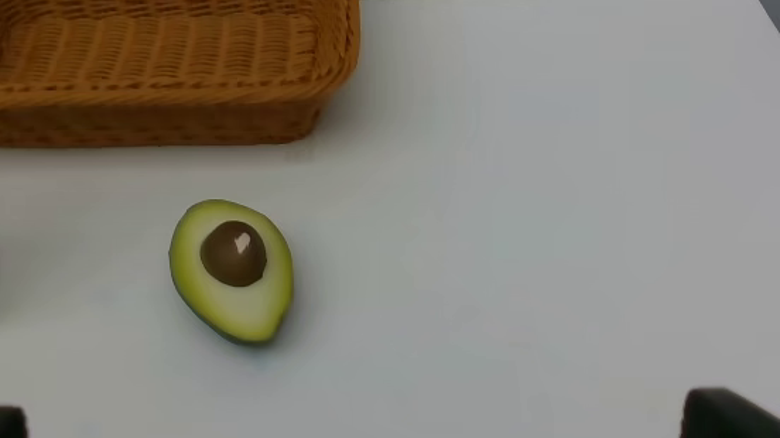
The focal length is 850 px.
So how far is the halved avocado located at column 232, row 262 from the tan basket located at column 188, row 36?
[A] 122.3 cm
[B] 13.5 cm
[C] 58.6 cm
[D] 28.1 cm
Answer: D
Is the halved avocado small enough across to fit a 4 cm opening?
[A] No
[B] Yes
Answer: A
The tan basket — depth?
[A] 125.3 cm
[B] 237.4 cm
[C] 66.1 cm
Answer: C
